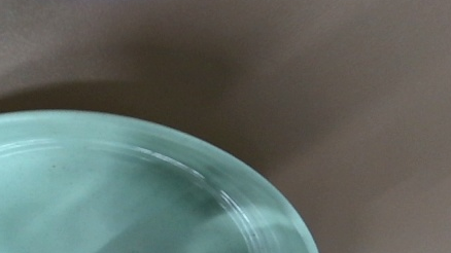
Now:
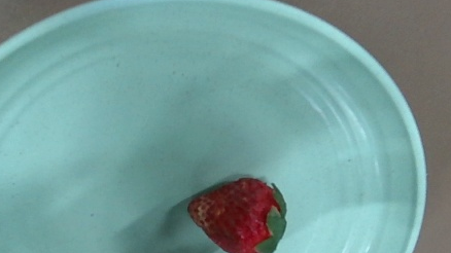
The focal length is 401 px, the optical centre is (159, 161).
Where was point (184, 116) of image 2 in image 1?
[73, 206]
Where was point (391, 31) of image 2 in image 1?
[282, 110]
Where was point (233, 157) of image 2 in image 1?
[131, 239]
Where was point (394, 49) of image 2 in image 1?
[289, 127]
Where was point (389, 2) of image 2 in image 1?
[274, 83]
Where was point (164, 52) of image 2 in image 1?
[38, 152]
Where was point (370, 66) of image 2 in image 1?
[238, 164]
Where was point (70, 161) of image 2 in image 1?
out of view
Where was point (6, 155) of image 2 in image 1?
out of view
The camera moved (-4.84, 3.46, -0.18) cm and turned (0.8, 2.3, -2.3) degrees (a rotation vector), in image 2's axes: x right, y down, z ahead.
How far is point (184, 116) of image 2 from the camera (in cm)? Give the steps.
In image 1: (73, 206)
Lens distortion: small
With the camera's turn undone = (73, 206) rotated by (-0.8, -2.3, 2.3) degrees = (54, 208)
Shift in x = 54 - 184 = -130 px
Pixels from centre = 54 - 159 = -105 px
Depth = (focal length * move right - pixels from centre * move ahead) / shift = (401 * (-4.84) - (-105) * (-0.18)) / (-130) = (-1940.84 - 18.9) / (-130) = -1959.74 / (-130) = 15.1 cm
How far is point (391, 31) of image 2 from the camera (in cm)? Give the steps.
In image 1: (282, 110)
Lens distortion: small
With the camera's turn undone = (282, 110) rotated by (-0.8, -2.3, 2.3) degrees = (266, 121)
Shift in x = 266 - 391 = -125 px
Pixels from centre = 266 - 159 = 107 px
Depth = (focal length * move right - pixels from centre * move ahead) / shift = (401 * (-4.84) - 107 * (-0.18)) / (-125) = (-1940.84 - (-19.26)) / (-125) = -1921.58 / (-125) = 15.4 cm
